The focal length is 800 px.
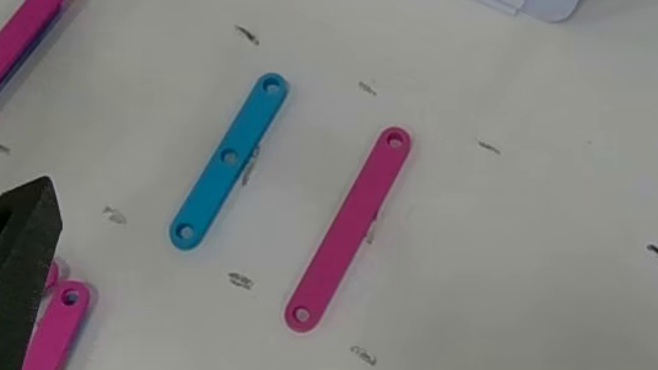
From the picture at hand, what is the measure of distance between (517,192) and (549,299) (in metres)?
0.06

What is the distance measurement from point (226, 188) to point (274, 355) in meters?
0.10

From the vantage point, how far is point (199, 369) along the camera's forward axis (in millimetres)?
409

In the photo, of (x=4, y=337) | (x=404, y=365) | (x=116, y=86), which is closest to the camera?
(x=4, y=337)

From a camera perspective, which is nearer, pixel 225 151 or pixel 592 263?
pixel 592 263

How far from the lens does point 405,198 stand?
0.45 meters

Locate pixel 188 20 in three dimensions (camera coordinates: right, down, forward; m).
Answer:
(-0.088, -0.102, 0.502)

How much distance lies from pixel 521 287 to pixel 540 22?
167 mm

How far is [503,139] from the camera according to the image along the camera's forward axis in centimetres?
45.9

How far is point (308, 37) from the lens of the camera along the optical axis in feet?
1.62

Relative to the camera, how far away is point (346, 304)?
0.42 meters

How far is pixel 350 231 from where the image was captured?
0.43 metres

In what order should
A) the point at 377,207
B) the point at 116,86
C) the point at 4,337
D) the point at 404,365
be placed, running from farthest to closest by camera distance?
the point at 116,86 > the point at 377,207 > the point at 404,365 > the point at 4,337

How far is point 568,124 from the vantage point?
0.46 metres

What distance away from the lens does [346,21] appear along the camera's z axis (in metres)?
0.50

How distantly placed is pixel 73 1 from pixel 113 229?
162mm

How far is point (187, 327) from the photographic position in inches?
16.50

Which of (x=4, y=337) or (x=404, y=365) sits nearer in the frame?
(x=4, y=337)

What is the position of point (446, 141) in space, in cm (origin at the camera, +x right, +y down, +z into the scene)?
(6.6, -2.4, 46.0)

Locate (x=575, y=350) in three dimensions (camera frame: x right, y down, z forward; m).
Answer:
(0.125, 0.085, 0.407)

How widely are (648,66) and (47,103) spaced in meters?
0.36

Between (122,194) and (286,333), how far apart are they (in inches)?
4.93

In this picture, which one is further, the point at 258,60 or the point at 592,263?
the point at 258,60
